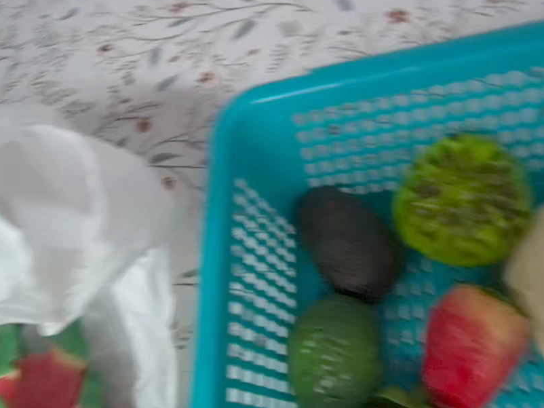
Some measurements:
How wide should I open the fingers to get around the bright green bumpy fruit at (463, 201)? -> 2.8 inches
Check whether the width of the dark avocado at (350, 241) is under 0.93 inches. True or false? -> False
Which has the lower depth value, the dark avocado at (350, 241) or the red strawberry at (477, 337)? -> The red strawberry
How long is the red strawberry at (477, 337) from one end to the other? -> 2.7 inches
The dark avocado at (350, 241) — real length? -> 3.2 inches
